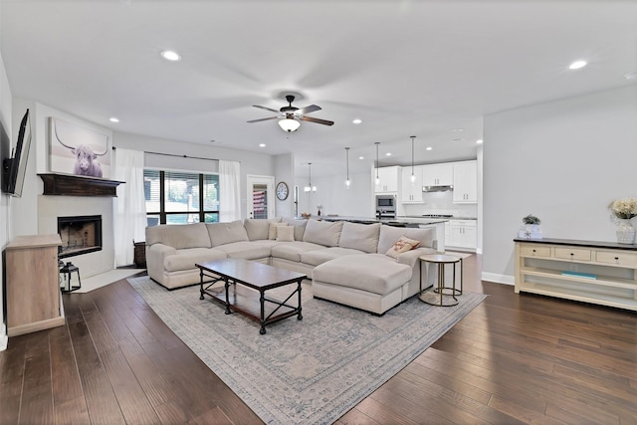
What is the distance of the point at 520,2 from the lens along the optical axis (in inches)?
77.7

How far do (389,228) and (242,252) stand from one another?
8.30 feet

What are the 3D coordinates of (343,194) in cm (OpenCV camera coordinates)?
(101, -71, 1152)

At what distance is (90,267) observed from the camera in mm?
5043

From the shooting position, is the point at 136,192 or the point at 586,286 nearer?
the point at 586,286

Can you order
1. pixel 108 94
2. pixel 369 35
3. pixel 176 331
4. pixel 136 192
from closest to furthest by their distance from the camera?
1. pixel 369 35
2. pixel 176 331
3. pixel 108 94
4. pixel 136 192

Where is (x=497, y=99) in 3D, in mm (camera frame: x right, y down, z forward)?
(2360, -1499, 3818)

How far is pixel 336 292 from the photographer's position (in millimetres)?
3598

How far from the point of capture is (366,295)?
3314 millimetres

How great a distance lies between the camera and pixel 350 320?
3.14 metres

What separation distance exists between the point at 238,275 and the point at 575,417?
293cm

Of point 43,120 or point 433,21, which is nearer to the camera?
point 433,21

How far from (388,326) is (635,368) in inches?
73.3

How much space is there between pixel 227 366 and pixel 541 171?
4688 mm

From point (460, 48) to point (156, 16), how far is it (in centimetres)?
249

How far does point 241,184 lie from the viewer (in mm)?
7527

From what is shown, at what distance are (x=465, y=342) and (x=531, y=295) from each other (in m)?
2.09

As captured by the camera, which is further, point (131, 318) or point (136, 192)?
point (136, 192)

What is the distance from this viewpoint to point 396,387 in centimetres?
202

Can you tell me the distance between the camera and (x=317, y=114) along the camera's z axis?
179 inches

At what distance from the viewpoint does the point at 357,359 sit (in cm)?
236

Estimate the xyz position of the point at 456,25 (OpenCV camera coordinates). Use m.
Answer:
(1.06, -1.45, 2.23)

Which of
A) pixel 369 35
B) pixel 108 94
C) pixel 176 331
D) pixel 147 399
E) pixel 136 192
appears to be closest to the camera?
pixel 147 399
